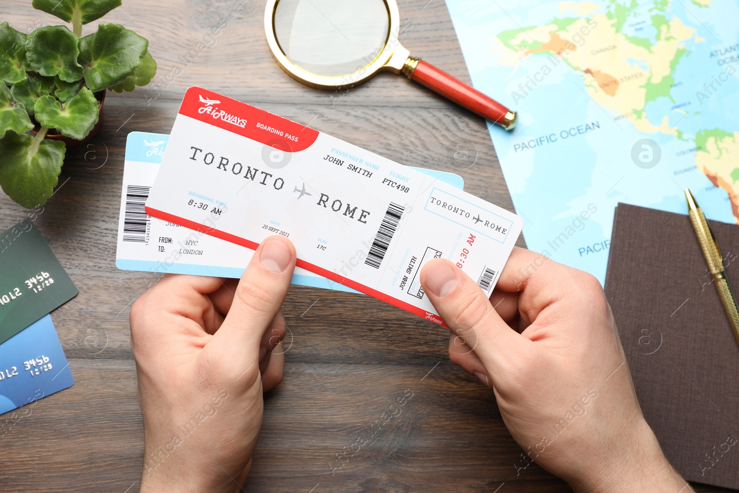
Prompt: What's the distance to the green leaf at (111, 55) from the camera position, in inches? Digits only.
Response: 10.4

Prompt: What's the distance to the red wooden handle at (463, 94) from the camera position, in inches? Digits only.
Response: 12.6

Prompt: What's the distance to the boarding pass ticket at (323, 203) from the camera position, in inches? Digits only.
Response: 10.7

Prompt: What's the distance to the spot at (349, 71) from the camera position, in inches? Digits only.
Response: 12.7

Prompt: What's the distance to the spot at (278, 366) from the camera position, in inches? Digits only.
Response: 12.1

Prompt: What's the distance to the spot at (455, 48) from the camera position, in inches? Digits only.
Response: 13.2

